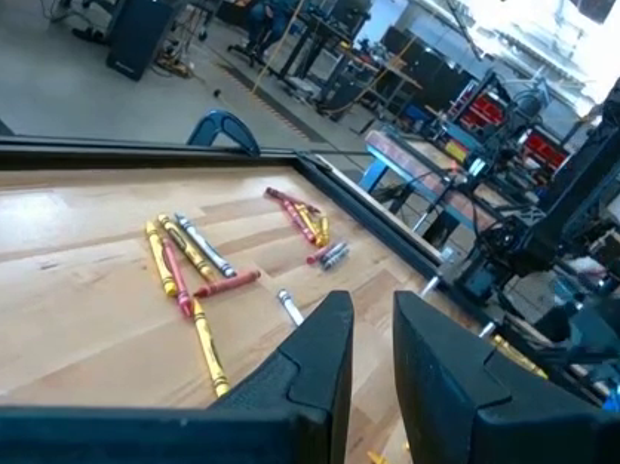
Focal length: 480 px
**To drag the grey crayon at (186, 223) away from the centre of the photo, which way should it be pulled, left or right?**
Left.

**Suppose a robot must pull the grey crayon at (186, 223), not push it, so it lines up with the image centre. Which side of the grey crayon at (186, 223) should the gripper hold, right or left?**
Right.

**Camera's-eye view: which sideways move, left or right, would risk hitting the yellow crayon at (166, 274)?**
Left.

